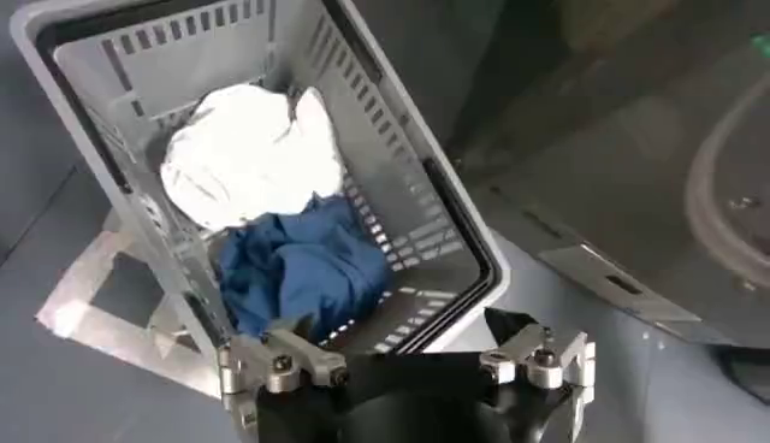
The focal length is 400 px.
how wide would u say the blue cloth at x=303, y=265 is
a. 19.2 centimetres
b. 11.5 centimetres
a
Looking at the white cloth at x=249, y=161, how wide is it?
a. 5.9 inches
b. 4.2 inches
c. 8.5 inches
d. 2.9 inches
c
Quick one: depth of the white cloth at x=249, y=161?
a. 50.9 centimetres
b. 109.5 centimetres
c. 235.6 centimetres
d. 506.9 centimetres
a
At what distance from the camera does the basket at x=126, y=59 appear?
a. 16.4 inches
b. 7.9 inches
a
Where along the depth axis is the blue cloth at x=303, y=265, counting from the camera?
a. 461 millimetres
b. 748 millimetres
a
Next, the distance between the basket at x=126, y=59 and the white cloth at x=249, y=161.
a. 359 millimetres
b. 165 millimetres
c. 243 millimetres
b
